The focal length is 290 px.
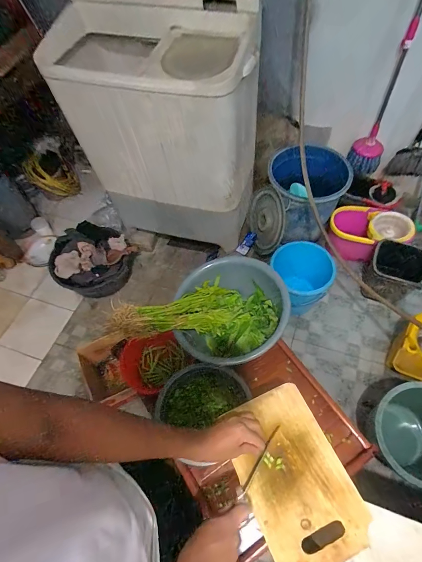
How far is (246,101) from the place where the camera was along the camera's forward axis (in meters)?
1.24

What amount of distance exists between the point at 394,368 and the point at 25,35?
196.1 cm

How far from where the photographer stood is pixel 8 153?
182.8 centimetres

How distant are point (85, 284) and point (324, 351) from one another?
1298 mm

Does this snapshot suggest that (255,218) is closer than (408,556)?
No

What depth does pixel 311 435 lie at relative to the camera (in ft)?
1.69

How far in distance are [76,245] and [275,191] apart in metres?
1.05

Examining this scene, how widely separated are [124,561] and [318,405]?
1.923 ft

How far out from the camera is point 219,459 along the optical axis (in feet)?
1.51

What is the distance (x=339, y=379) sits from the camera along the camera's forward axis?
132.6 cm

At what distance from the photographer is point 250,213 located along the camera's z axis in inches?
68.10

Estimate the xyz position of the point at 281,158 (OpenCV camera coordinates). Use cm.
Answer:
(38.3, -61.4, 157.4)

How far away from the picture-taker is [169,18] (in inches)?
48.29

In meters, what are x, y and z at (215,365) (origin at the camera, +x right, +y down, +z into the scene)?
(0.017, 0.215, 0.694)

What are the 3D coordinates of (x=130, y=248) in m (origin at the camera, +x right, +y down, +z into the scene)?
(-0.422, -0.157, 1.674)

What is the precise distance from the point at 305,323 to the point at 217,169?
0.94 metres

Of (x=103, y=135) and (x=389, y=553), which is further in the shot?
(x=103, y=135)

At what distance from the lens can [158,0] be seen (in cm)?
116.3

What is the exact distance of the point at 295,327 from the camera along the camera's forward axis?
1.46 meters

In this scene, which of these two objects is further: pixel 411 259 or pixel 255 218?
pixel 255 218

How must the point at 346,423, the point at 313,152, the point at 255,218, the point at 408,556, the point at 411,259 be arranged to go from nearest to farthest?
the point at 408,556 → the point at 346,423 → the point at 411,259 → the point at 313,152 → the point at 255,218

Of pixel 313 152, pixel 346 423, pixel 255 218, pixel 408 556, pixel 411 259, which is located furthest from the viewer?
pixel 255 218

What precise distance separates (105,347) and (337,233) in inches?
54.62
